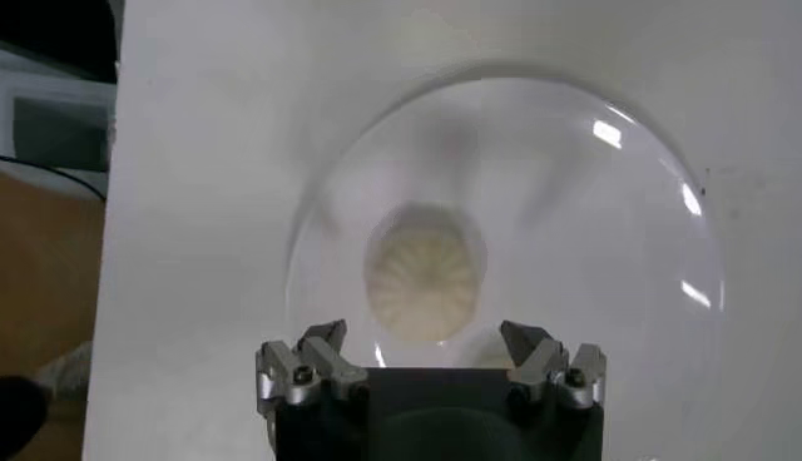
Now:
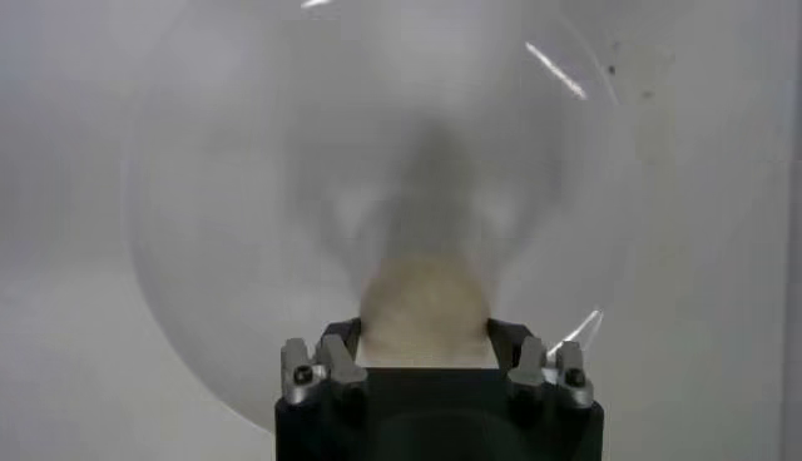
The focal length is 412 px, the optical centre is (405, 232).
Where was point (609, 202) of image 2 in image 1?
[691, 313]
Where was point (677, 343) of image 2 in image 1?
[745, 443]
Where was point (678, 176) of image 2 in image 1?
[755, 292]
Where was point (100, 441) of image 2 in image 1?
out of view
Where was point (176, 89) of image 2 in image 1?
[333, 205]
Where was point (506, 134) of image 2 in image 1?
[605, 251]
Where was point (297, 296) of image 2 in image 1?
hidden
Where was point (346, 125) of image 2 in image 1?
[469, 238]
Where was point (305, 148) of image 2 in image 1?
[433, 256]
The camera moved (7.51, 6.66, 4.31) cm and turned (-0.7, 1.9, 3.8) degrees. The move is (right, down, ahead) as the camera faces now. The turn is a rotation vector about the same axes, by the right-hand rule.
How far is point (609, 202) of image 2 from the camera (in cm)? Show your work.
Match in image 1: (691, 313)
Lens distortion: small
With the camera's turn undone = (691, 313) rotated by (0.7, -1.9, -3.8) degrees = (675, 288)
Shift in y = 288 - 202 = 86 px
Pixels from centre = 288 - 232 = 56 px
Depth = (focal length * move down - pixels from centre * move ahead) / shift = (412 * 6.66 - 56 * 4.31) / 86 = (2743.92 - 241.36) / 86 = 2502.56 / 86 = 29.1 cm
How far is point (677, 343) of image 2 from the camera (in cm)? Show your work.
Match in image 1: (745, 443)
Lens distortion: small
With the camera's turn undone = (745, 443) rotated by (0.7, -1.9, -3.8) degrees = (733, 409)
Shift in y = 409 - 343 = 66 px
Pixels from centre = 409 - 232 = 177 px
Depth = (focal length * move down - pixels from centre * move ahead) / shift = (412 * 6.66 - 177 * 4.31) / 66 = (2743.92 - 762.87) / 66 = 1981.05 / 66 = 30.0 cm
